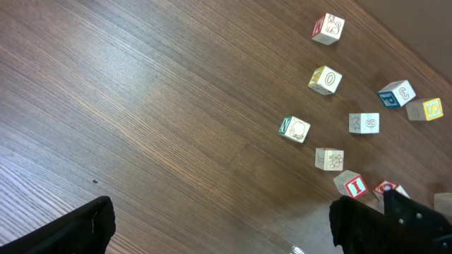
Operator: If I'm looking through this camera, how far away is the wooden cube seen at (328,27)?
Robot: 32.9 cm
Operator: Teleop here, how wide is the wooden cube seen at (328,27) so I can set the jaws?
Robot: 4.0 cm
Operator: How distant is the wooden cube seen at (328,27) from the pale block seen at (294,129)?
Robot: 15.6 cm
